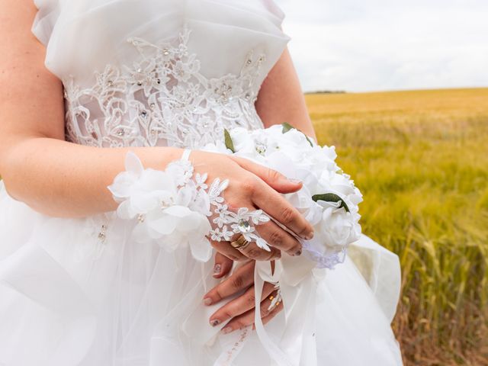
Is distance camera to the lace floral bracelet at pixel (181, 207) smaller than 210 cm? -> Yes
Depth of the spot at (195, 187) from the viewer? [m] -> 1.006 m
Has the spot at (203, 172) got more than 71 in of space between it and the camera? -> No
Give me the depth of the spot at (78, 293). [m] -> 1.126 m
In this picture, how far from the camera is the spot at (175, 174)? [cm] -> 100.9 cm
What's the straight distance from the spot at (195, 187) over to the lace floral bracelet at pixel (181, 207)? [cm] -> 3.5 cm
